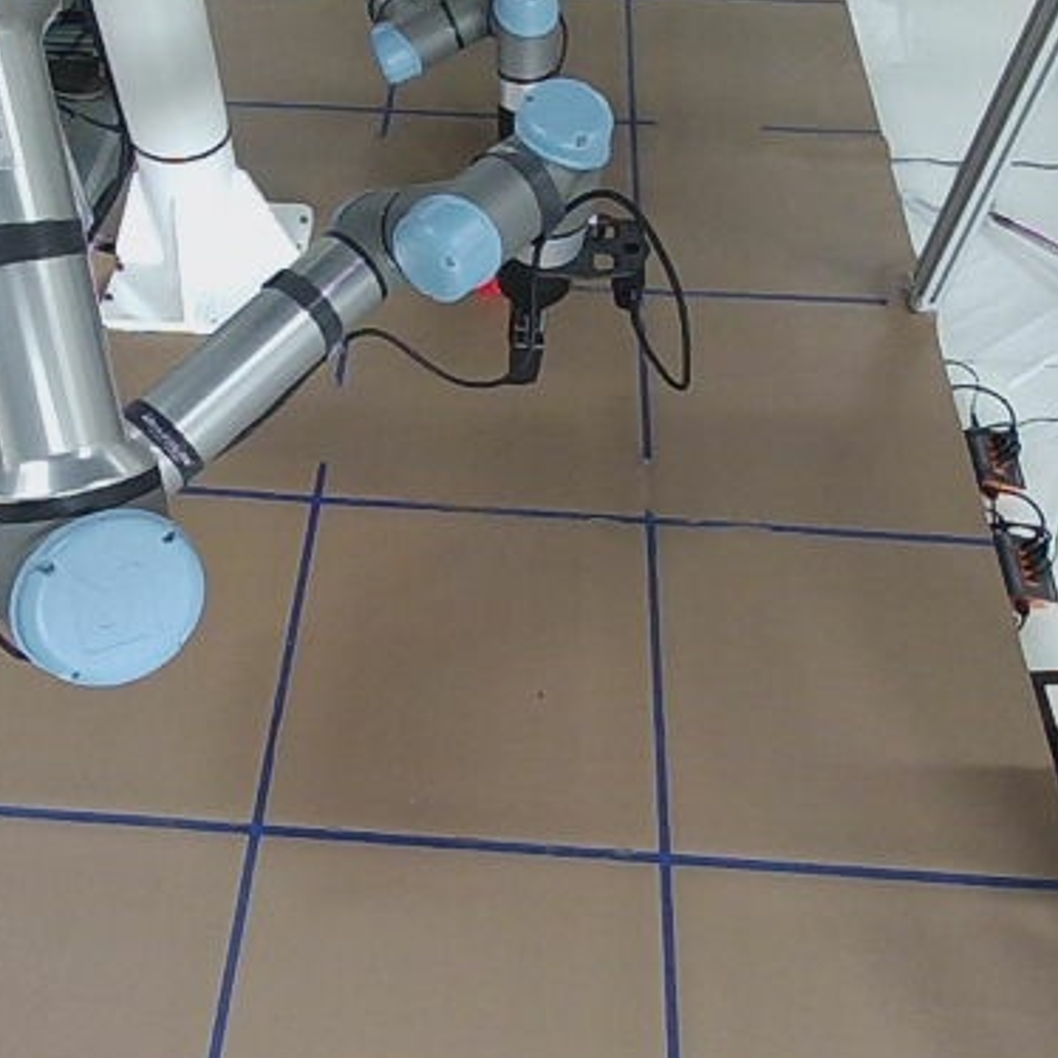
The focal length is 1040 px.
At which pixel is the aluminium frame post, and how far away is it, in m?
(1053, 46), 1.115 m
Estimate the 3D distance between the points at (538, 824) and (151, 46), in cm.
93.9
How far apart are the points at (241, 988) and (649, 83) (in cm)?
154.3
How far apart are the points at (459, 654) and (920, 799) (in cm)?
49.2
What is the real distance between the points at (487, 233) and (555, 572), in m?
0.504
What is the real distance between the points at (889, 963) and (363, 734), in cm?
54.4
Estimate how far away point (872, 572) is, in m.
1.200
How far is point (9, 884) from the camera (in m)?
0.997
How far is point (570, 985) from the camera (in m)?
0.942
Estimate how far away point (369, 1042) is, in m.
0.915
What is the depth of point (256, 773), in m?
1.057
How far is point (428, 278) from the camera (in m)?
0.800
